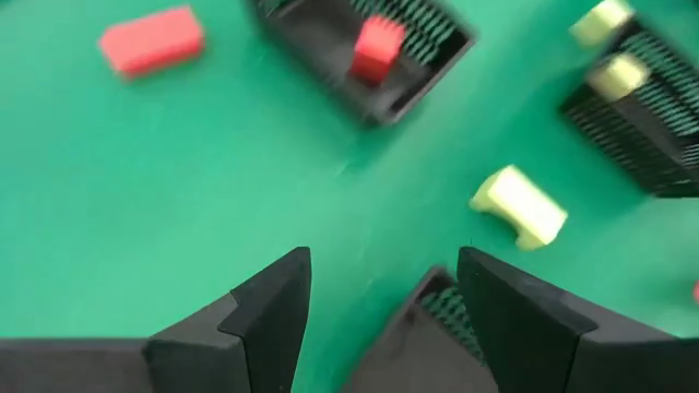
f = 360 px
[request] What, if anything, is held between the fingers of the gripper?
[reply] Nothing
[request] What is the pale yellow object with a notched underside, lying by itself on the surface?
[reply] An arch-shaped block
[request] Which way is the pale yellow block seen at (617, 74) from the gripper, left or right? Tell me briefly.
[reply] The answer is right.
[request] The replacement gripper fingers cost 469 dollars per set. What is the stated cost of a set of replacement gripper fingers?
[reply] 469 dollars
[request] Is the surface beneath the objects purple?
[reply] No, it is green
[request] Which way, up or down in the wrist camera picture, should the jaws move so they point straight at the pale yellow block seen at (617, 74)? Use a full sentence.
[reply] Head up to aim at the pale yellow block seen at (617, 74).
